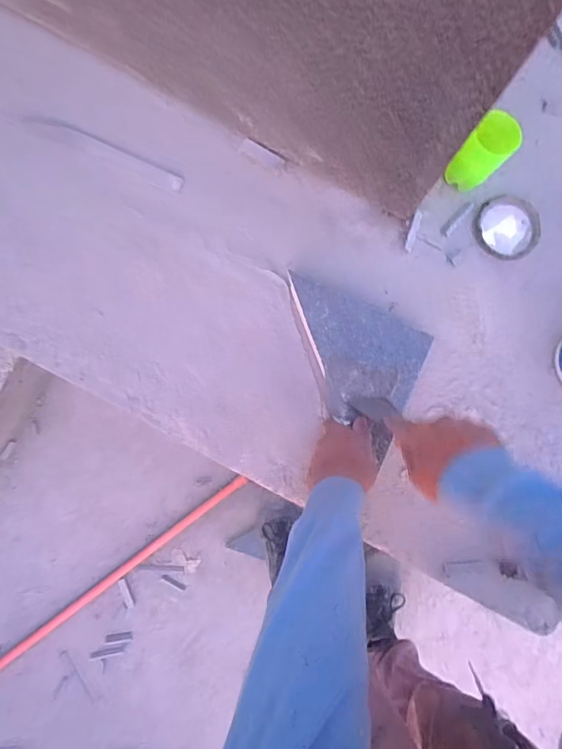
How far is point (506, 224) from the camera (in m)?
0.605
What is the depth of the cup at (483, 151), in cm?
56.6
